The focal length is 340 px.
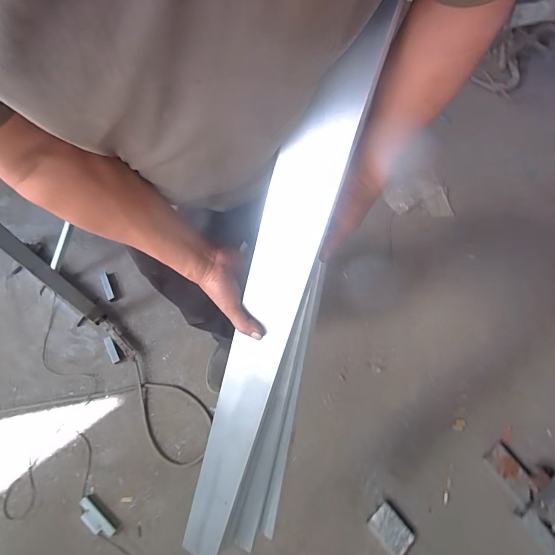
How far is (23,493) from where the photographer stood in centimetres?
109.9

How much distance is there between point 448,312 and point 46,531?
161.8 centimetres

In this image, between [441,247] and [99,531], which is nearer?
[99,531]

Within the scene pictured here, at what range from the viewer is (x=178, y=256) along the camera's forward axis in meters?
0.452

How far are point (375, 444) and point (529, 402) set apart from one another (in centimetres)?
71.8

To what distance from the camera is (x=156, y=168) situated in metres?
0.362

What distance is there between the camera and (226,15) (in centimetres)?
19.3

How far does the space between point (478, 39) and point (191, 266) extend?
39.8cm

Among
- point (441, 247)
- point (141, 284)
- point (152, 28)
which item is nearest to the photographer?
point (152, 28)

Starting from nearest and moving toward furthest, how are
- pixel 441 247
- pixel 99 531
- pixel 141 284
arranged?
pixel 99 531
pixel 141 284
pixel 441 247

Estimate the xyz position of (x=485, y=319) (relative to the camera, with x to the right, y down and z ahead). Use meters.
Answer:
(0.884, 0.172, 1.509)

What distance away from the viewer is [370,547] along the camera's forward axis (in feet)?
3.644

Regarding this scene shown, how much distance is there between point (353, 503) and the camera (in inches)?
46.06

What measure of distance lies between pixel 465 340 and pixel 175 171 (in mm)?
1458

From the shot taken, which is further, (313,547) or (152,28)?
(313,547)

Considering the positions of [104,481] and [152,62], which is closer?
[152,62]

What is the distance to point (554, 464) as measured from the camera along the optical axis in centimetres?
129.6

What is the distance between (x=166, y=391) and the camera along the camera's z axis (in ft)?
4.035

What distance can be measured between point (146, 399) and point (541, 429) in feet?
4.863

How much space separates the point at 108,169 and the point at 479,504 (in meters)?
1.466

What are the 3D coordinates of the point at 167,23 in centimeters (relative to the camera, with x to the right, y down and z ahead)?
(-6.3, -14.4, 18.4)

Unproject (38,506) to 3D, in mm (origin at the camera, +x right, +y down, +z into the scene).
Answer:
(-743, 706, 1087)

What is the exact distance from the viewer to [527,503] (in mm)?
1200
